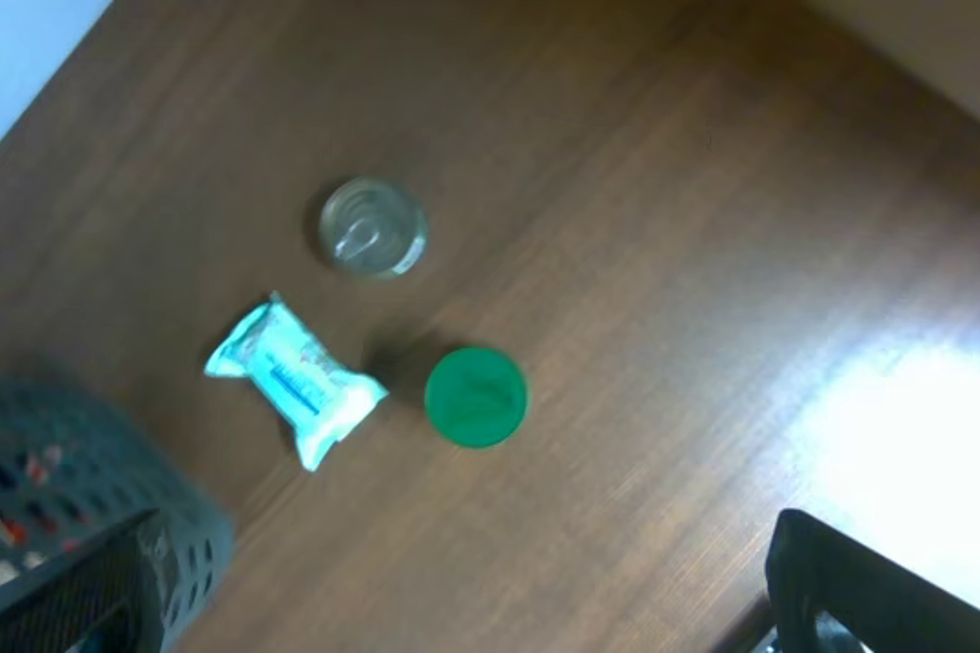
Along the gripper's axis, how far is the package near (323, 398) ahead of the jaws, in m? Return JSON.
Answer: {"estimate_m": 0.305}
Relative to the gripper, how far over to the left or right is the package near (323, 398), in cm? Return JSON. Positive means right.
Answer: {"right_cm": -11.4}
